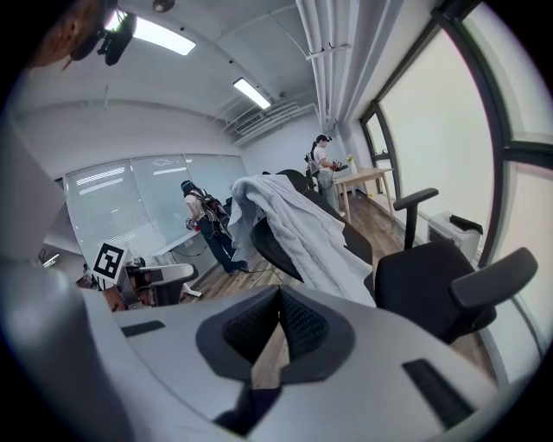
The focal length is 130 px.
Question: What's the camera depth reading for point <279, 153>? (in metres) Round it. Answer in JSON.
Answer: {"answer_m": 3.8}

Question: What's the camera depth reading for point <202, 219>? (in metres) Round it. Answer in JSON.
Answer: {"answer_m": 1.6}

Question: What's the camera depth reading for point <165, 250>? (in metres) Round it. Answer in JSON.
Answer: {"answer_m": 1.5}

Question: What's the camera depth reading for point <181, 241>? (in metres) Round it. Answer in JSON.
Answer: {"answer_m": 1.8}

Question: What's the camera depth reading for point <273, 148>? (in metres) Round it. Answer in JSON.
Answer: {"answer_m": 3.8}

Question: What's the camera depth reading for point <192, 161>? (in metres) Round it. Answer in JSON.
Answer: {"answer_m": 2.4}

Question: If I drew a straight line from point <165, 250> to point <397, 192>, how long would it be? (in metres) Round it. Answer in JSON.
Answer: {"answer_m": 3.6}

